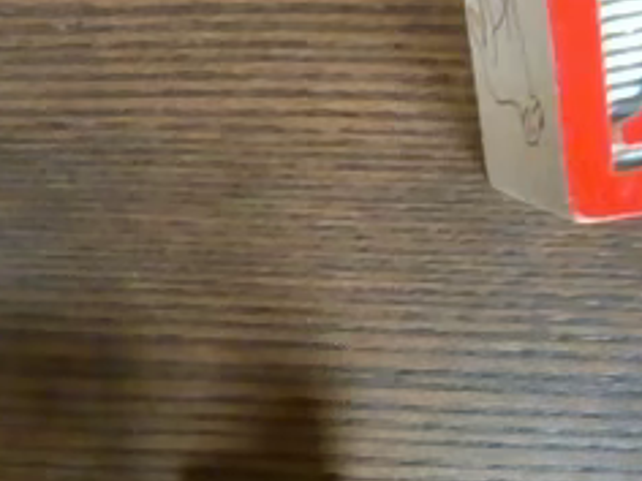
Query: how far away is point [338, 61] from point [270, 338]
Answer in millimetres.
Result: 34 mm
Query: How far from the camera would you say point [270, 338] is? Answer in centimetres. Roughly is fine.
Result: 11 cm
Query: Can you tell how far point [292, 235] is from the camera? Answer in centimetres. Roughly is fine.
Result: 11 cm
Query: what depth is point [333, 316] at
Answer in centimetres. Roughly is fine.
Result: 11 cm
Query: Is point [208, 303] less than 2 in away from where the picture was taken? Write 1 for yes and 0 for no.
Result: 0
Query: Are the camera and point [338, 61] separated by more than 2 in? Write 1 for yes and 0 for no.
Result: 1
